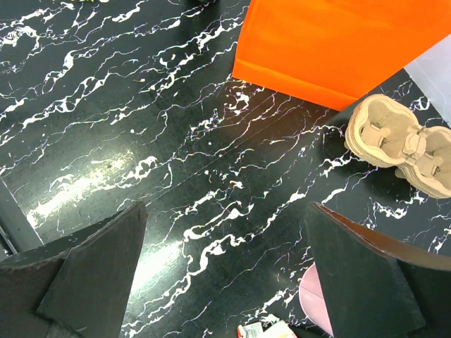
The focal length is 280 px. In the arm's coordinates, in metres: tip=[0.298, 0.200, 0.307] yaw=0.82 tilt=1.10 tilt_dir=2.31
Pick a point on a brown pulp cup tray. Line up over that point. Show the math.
Brown pulp cup tray: pixel (385, 135)
Going straight down, the gripper lands at: (198, 225)
Error right in the image ≈ 0.324 m
Error up in the image ≈ 0.152 m
Image right, in the arm's axes = (cos(yaw), sin(yaw)) = (cos(0.82), sin(0.82)) = (0.682, 0.731)
Image up, in the arm's axes = (-sin(yaw), cos(yaw)) = (-0.731, 0.682)
Move = error right · image right + error up · image up = 0.324 · (0.682, 0.731) + 0.152 · (-0.731, 0.682) = (0.110, 0.341) m
Goal = tip + move = (0.298, 0.200) + (0.110, 0.341) = (0.408, 0.541) m
Length of the move = √(0.110² + 0.341²) = 0.358 m
Already lined up (within 0.02 m)? 0.358 ≥ 0.02, so no
